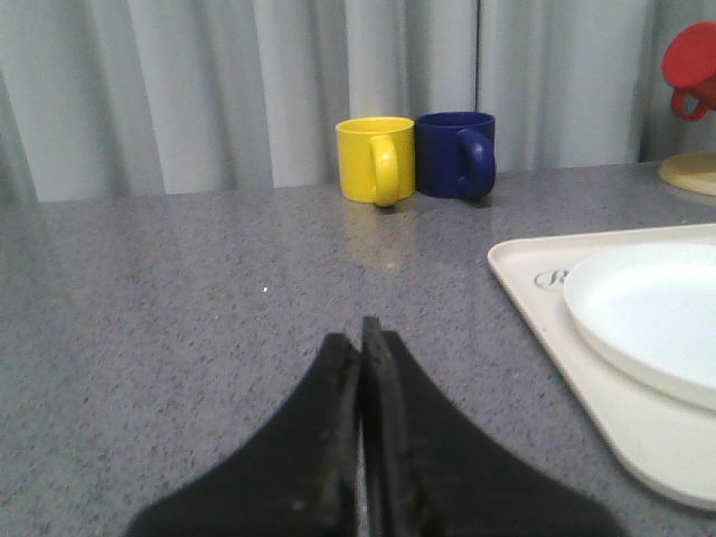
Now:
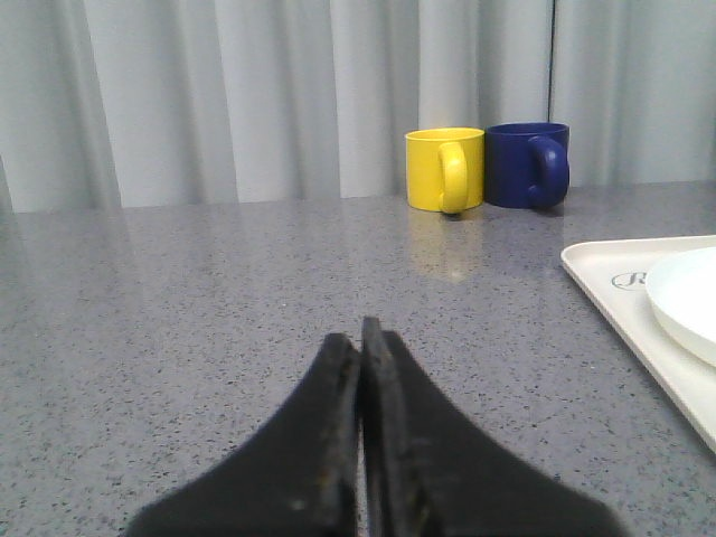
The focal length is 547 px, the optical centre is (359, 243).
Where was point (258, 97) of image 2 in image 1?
[182, 85]
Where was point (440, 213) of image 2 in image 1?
[373, 205]
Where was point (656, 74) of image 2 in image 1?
[576, 63]
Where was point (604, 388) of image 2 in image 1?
[526, 398]
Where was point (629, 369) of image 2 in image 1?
[548, 377]
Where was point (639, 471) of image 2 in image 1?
hidden
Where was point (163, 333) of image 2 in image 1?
[89, 357]
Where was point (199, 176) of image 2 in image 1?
[122, 167]
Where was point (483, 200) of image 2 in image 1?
[416, 190]
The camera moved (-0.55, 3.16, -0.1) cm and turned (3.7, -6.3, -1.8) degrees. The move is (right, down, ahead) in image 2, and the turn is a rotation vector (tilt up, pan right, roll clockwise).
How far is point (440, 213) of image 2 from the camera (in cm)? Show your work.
In image 1: (373, 205)
Lens distortion: small
Corrected for the turn = (373, 205) rotated by (-3.7, 6.3, 1.8) degrees = (434, 242)
Disparity in y = 242 - 213 = 29 px
Pixels from centre = 242 - 243 = -1 px
Depth = (focal length * move down - pixels from centre * move ahead) / disparity = (547 * 3.16 - (-1) * (-0.1)) / 29 = (1728.52 - 0.1) / 29 = 1728.42 / 29 = 59.6 cm
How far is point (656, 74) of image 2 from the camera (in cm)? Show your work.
In image 1: (576, 63)
Lens distortion: small
Corrected for the turn = (576, 63) rotated by (-3.7, 6.3, 1.8) degrees = (649, 101)
Disparity in y = 101 - 74 = 27 px
Pixels from centre = 101 - 243 = -142 px
Depth = (focal length * move down - pixels from centre * move ahead) / disparity = (547 * 3.16 - (-142) * (-0.1)) / 27 = (1728.52 - 14.2) / 27 = 1714.32 / 27 = 63.5 cm
